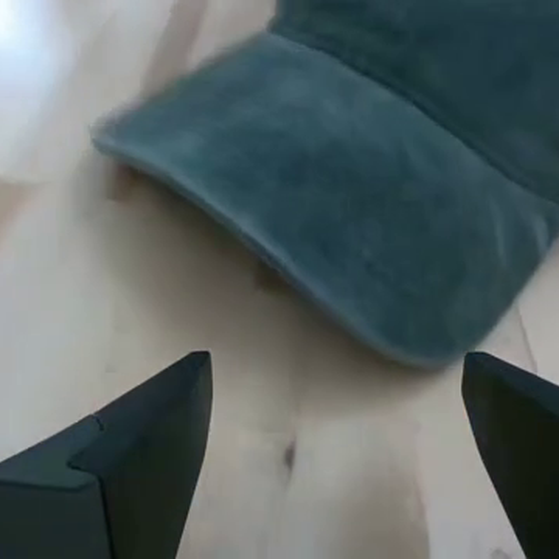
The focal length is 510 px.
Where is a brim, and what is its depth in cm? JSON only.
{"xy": [367, 202], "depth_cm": 13.2}
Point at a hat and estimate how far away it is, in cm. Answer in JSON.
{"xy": [398, 140], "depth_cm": 14.5}
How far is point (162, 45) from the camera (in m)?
0.234
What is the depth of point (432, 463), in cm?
12.9
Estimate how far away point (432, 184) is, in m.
0.144
